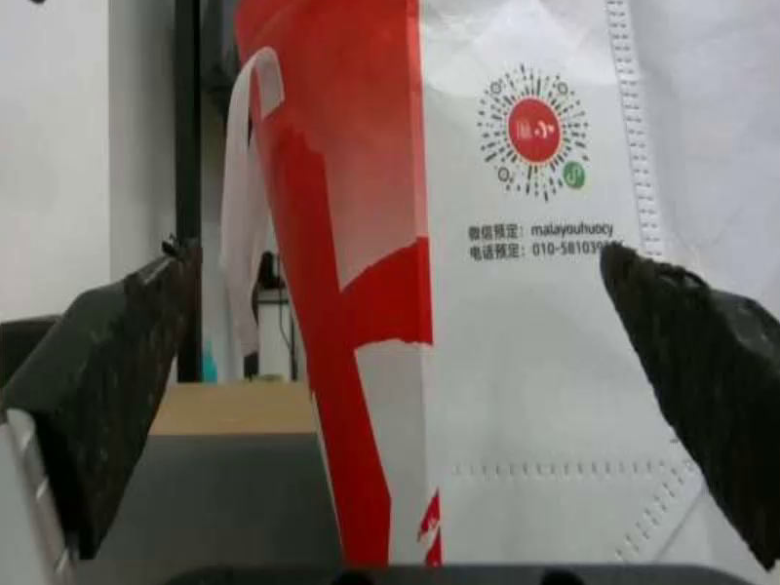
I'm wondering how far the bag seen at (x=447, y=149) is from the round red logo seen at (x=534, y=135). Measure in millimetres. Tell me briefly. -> 38 millimeters
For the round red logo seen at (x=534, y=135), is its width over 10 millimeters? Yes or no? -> Yes.
